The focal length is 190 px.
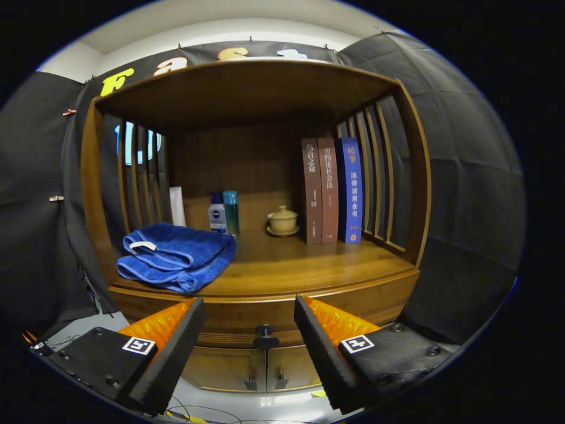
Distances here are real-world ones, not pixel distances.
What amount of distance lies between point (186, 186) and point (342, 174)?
44.7 cm

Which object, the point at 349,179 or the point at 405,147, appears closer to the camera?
the point at 349,179

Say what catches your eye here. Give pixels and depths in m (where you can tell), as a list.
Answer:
- drawer (246,321): 0.228 m
- dark knob (266,337)
- folded blue towel (175,255): 0.261 m
- countertop (305,265): 0.329 m

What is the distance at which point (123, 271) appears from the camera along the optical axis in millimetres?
231

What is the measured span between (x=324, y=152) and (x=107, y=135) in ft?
3.82

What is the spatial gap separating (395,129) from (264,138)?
718 mm

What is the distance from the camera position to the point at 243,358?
226 mm

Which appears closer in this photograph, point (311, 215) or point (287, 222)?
point (311, 215)

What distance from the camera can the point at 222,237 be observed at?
1.128 feet

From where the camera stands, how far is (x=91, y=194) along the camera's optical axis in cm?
18.5

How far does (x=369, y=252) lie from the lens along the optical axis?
0.36 metres

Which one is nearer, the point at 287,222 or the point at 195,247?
the point at 195,247

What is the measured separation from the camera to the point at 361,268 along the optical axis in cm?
29.5

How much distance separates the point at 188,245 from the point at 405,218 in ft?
2.99

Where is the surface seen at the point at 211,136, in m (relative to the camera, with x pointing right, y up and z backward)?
(-0.207, 0.268, -0.522)

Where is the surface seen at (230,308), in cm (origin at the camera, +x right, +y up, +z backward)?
(-6.6, -15.0, -22.3)

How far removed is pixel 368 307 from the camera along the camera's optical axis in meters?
0.25

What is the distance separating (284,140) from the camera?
553 millimetres
